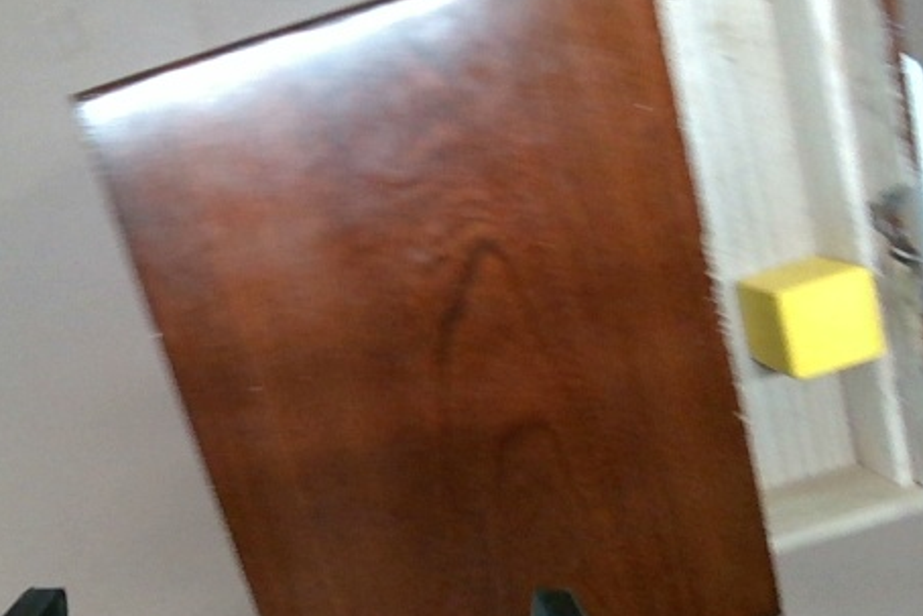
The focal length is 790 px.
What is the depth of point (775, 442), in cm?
46.9
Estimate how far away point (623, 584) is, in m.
0.391
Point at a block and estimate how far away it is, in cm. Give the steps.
Position in the image: (810, 318)
Endpoints: (800, 261), (824, 374)
Apparent size = √((824 − 800)² + (374 − 261)²) = 116 px
Actual size ≈ 6.4 cm
Distance = focal length × actual size / apparent size = 790 × 6.4 / 116 = 43.6 cm
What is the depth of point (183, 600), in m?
0.630
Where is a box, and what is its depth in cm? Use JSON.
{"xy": [446, 314], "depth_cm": 36.2}
